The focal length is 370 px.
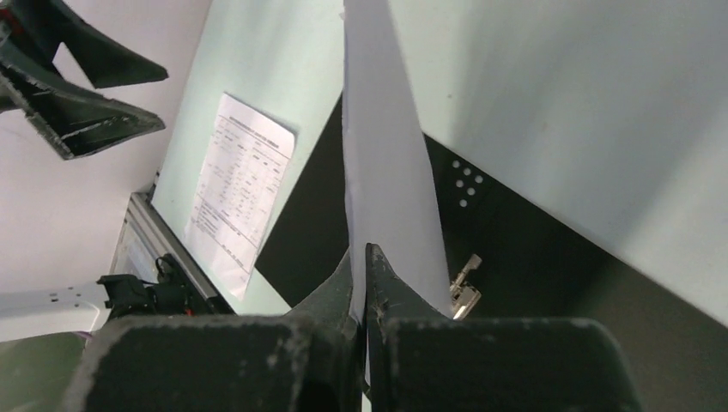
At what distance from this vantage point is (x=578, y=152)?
330mm

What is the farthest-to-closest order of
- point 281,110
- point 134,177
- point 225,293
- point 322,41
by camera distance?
1. point 134,177
2. point 225,293
3. point 281,110
4. point 322,41

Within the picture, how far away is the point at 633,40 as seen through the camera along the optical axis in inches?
12.06

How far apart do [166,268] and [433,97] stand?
621mm

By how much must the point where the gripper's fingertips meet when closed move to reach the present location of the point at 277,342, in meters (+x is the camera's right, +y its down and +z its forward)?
(-0.007, -0.005, -0.117)

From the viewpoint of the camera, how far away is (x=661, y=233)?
295 mm

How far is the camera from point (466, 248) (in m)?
0.39

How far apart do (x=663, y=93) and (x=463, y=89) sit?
17.2 cm

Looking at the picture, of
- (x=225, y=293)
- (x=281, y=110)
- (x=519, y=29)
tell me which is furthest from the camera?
(x=225, y=293)

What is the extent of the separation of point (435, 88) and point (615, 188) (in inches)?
8.01

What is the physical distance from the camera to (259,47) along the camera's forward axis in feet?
1.93

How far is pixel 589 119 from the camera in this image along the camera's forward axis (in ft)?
1.07

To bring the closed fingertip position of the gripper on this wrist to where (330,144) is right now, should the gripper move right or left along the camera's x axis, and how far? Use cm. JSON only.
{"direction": "left", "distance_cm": 4.9}

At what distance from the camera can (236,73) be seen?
0.62 metres

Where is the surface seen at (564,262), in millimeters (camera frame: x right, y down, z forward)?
(180, 50, 334)

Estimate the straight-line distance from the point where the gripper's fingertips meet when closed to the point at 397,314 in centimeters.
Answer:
7.1

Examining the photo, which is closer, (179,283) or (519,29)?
(519,29)

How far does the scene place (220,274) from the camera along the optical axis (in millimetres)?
645

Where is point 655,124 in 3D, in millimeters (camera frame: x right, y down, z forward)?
(235, -68, 298)

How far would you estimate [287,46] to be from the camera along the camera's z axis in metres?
0.55

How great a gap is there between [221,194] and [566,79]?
1.785ft

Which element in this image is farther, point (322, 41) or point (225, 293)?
point (225, 293)

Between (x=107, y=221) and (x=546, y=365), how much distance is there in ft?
3.34

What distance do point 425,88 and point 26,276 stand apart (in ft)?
3.03

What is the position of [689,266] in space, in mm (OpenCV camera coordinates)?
(252, 46, 285)

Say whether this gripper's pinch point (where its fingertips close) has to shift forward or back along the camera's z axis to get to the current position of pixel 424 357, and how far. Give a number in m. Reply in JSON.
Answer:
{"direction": "back", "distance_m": 0.117}

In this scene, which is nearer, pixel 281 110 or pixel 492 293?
pixel 492 293
